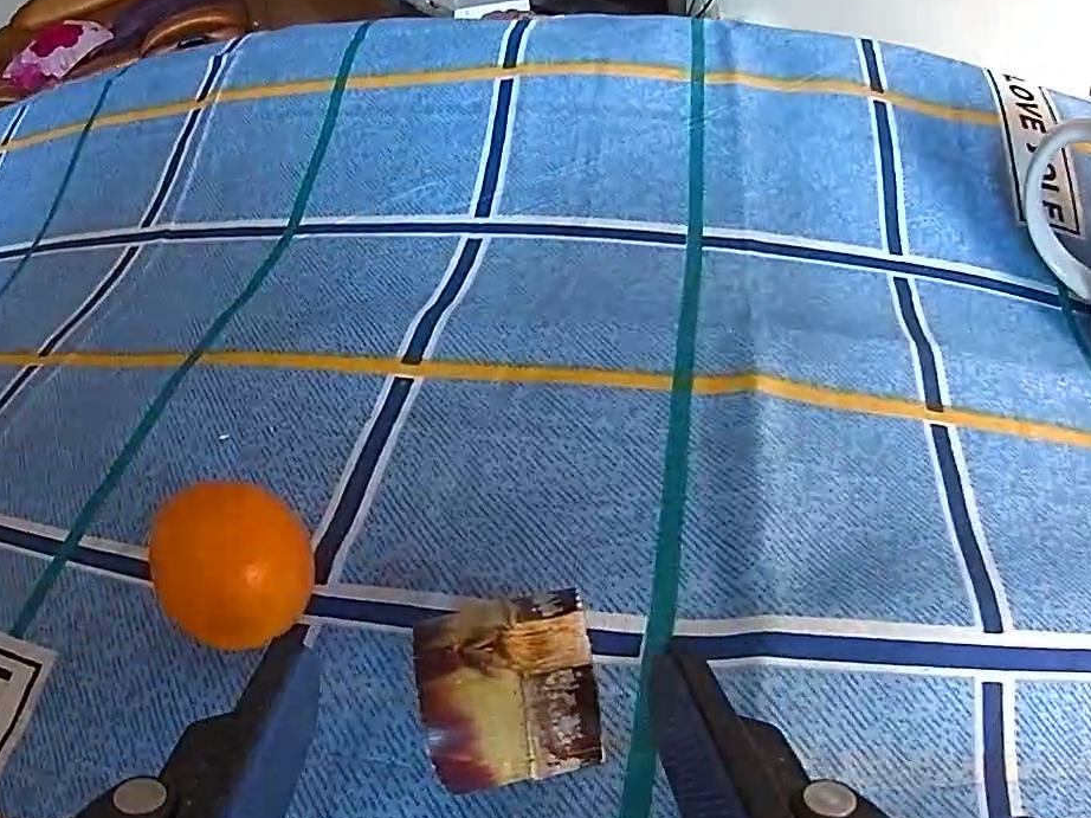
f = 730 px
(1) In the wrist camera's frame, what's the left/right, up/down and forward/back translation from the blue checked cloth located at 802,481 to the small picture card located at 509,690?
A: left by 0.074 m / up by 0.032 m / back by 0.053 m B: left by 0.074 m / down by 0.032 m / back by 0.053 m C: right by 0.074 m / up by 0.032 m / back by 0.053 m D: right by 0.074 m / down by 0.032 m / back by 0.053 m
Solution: B
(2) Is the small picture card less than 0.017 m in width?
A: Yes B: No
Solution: B
